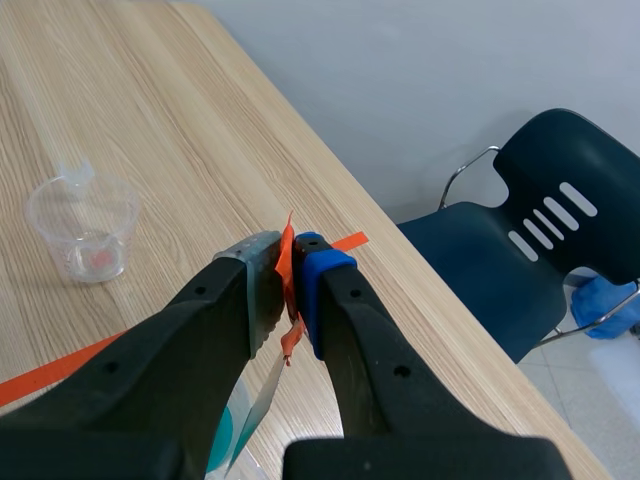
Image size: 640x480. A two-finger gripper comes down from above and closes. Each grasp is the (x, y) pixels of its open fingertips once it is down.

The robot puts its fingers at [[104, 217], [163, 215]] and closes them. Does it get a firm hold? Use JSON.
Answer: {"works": true}

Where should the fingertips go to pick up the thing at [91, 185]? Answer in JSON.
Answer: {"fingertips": [[112, 217], [155, 225]]}

